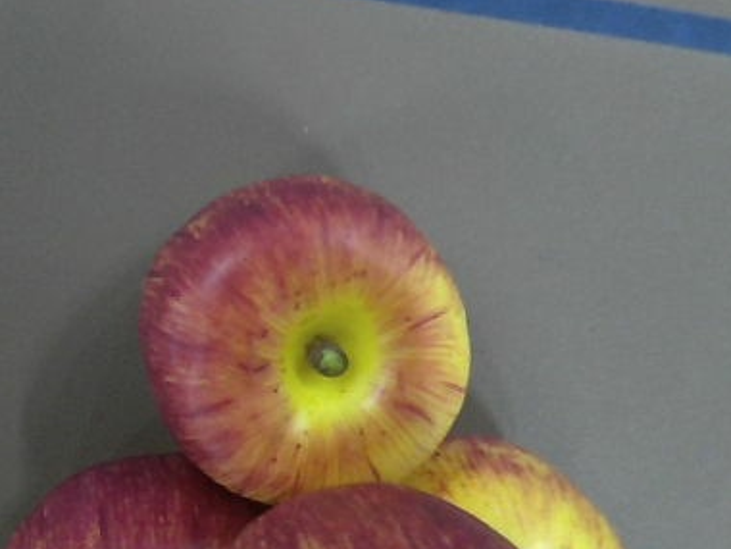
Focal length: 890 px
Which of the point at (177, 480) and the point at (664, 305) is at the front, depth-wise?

the point at (177, 480)

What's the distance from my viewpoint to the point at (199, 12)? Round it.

9 inches

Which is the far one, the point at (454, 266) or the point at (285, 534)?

the point at (454, 266)

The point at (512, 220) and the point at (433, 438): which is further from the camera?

the point at (512, 220)

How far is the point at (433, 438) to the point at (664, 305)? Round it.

4 inches

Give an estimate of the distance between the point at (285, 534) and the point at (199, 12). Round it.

5 inches

